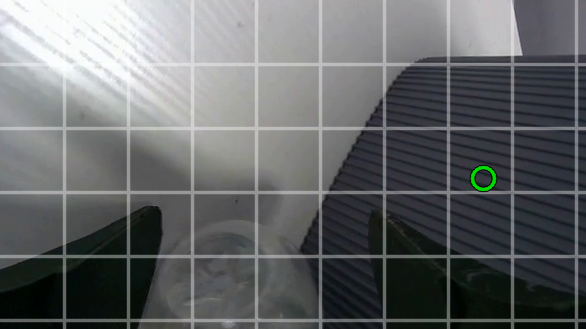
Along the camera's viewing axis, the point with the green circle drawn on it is 16.5 cm out.
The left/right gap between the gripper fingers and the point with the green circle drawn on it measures 9.3 cm to the right.
